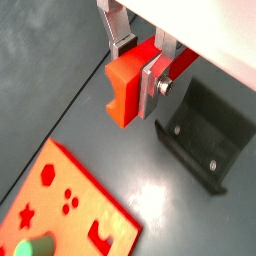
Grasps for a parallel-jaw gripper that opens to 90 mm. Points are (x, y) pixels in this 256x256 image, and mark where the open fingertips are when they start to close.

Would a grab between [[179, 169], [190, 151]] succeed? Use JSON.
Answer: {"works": true}

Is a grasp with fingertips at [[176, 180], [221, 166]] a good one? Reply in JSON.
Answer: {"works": true}

